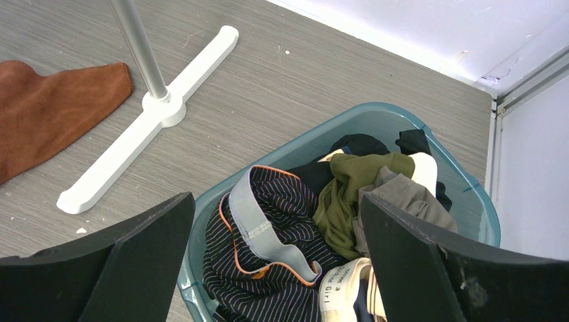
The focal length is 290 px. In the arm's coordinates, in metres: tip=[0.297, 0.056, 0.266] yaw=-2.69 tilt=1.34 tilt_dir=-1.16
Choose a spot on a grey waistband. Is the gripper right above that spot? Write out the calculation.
Grey waistband: pixel (262, 237)
Spot straight below the gripper: (253, 251)
Error right in the image ≈ 0.008 m
Error up in the image ≈ 0.012 m
Image right, in the arm's axes = (cos(yaw), sin(yaw)) = (cos(-2.69), sin(-2.69)) = (-0.900, -0.436)
Image up, in the arm's axes = (-sin(yaw), cos(yaw)) = (0.436, -0.900)
Move = error right × image right + error up × image up = 0.008 × (-0.900, -0.436) + 0.012 × (0.436, -0.900) = (-0.002, -0.014) m
Target = tip + move = (0.297, 0.056) + (-0.002, -0.014) = (0.295, 0.042) m
Length of the move = √((-0.002)² + (-0.014)²) = 0.014 m
Lined up (within 0.02 m)? 0.014 < 0.02, so yes
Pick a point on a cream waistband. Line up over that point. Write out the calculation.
Cream waistband: pixel (339, 288)
Spot straight below the gripper: (253, 251)
Error right in the image ≈ 0.082 m
Error up in the image ≈ -0.033 m
Image right, in the arm's axes = (cos(yaw), sin(yaw)) = (cos(-2.69), sin(-2.69)) = (-0.900, -0.436)
Image up, in the arm's axes = (-sin(yaw), cos(yaw)) = (0.436, -0.900)
Move = error right × image right + error up × image up = 0.082 × (-0.900, -0.436) + (-0.033) × (0.436, -0.900) = (-0.088, -0.006) m
Target = tip + move = (0.297, 0.056) + (-0.088, -0.006) = (0.209, 0.050) m
Length of the move = √((-0.088)² + (-0.006)²) = 0.088 m
Lined up to begin with (within 0.02 m)? 0.088 ≥ 0.02, so no
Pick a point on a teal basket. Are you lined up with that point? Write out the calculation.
Teal basket: pixel (376, 114)
Spot straight below the gripper: (253, 251)
Error right in the image ≈ 0.164 m
Error up in the image ≈ 0.191 m
Image right, in the arm's axes = (cos(yaw), sin(yaw)) = (cos(-2.69), sin(-2.69)) = (-0.900, -0.436)
Image up, in the arm's axes = (-sin(yaw), cos(yaw)) = (0.436, -0.900)
Move = error right × image right + error up × image up = 0.164 × (-0.900, -0.436) + 0.191 × (0.436, -0.900) = (-0.064, -0.243) m
Target = tip + move = (0.297, 0.056) + (-0.064, -0.243) = (0.233, -0.187) m
Length of the move = √((-0.064)² + (-0.243)²) = 0.251 m
Lined up (within 0.02 m)? 0.251 ≥ 0.02, so no
